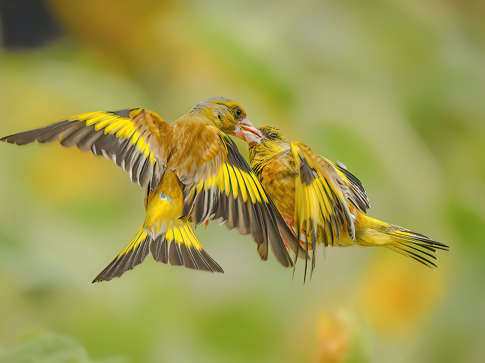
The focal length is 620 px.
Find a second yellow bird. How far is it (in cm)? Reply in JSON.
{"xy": [326, 200], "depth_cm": 34.0}
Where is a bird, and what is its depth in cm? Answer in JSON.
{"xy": [179, 179], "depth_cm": 35.2}
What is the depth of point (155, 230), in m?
0.36
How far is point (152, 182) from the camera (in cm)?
36.2
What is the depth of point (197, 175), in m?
0.34
